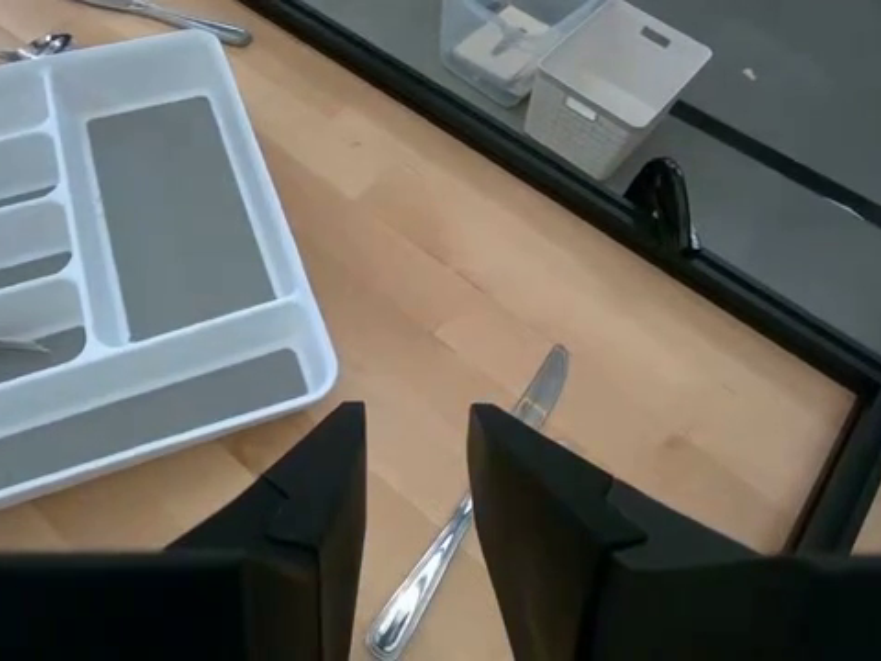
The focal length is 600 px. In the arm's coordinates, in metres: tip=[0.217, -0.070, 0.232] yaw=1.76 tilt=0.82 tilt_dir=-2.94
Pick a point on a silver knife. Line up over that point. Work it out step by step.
Silver knife: at (395, 623)
Spot straight below the gripper: (394, 566)
Offset right in the image ≈ 0.001 m
Offset up in the image ≈ -0.029 m
Image right, in the arm's axes = (cos(yaw), sin(yaw)) = (cos(1.76), sin(1.76)) = (-0.188, 0.982)
Image up, in the arm's axes = (-sin(yaw), cos(yaw)) = (-0.982, -0.188)
Move = offset right × image right + offset up × image up = 0.001 × (-0.188, 0.982) + (-0.029) × (-0.982, -0.188) = (0.028, 0.006) m
Goal = tip + move = (0.217, -0.070) + (0.028, 0.006) = (0.245, -0.064) m
Distance to move = √(0.028² + 0.006²) = 0.029 m
Lined up already (within 0.02 m)? 0.029 ≥ 0.02, so no
